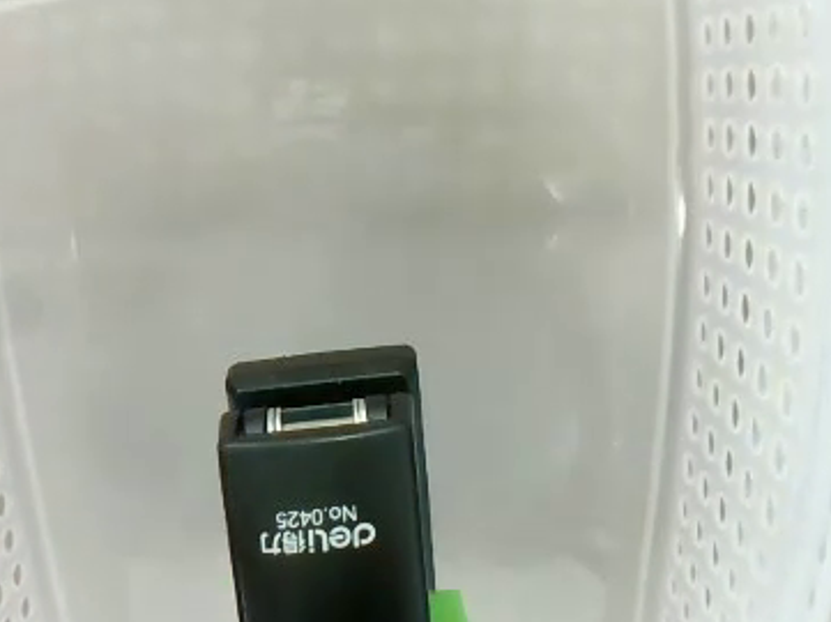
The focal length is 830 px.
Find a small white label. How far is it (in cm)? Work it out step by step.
Position in the image: (325, 531)
Endpoints: (262, 536), (374, 525)
Size in pixels = sqrt((374 - 262)^2 + (536 - 525)^2) = 113 px
Physical size: about 1.5 cm
Depth = focal length * physical size / size in pixels = 830 * 1.5 / 113 = 11.0 cm
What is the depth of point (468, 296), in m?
0.205
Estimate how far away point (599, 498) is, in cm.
21.9
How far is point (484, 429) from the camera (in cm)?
21.7
